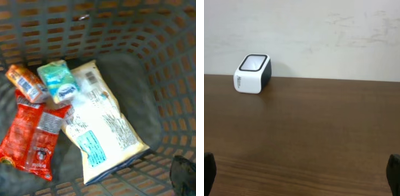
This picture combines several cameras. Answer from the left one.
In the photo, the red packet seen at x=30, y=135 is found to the left of the gripper.
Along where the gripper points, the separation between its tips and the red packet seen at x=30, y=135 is 18.2 cm.
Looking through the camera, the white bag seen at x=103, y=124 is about 33.8 cm away.
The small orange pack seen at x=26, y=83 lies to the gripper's left.
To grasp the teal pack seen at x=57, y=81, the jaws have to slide left.
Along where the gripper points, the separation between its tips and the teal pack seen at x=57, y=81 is 23.5 cm.
